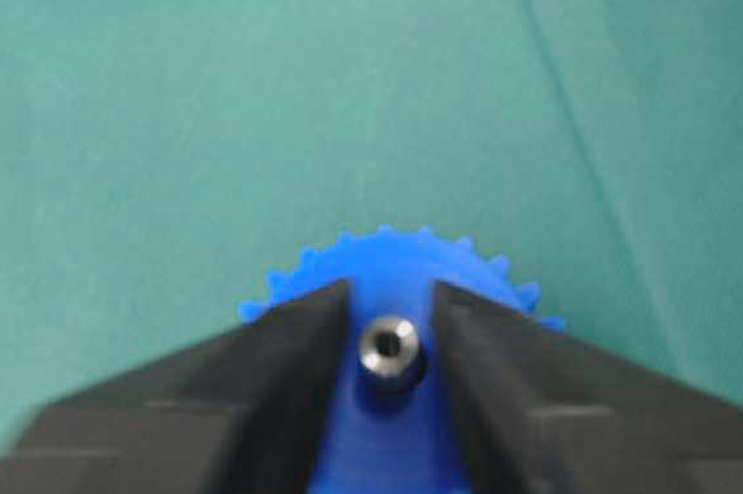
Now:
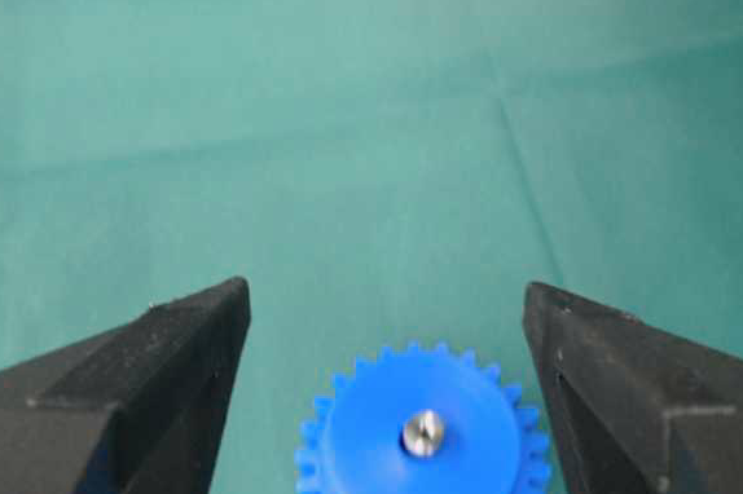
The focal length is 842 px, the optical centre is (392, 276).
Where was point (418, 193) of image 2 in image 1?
[395, 42]
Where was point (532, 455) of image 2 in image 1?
hidden
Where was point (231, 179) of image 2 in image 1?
[145, 22]
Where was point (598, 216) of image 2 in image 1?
[635, 73]
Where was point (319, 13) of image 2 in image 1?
out of view
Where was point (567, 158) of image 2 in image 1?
[593, 0]
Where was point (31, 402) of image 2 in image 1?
on the gripper
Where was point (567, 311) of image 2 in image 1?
on the gripper
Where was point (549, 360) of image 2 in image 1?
on the gripper
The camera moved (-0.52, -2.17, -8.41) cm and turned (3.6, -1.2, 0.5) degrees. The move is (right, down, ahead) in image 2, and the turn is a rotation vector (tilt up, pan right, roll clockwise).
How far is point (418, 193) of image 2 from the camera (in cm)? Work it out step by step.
Same point in image 1: (395, 42)
Lens distortion: small
Without the rotation = (395, 42) rotated by (-3.6, 1.2, -0.5) degrees = (411, 98)
Shift in y = 98 - 193 = -95 px
Pixels from centre = 98 - 276 = -178 px
Depth = (focal length * move down - pixels from centre * move ahead) / shift = (842 * (-2.17) - (-178) * (-8.41)) / (-95) = (-1827.14 - 1496.98) / (-95) = -3324.12 / (-95) = 35.0 cm
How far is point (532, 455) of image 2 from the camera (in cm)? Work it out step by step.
Same point in image 1: hidden, so can't triangulate
Depth ≈ 26.1 cm
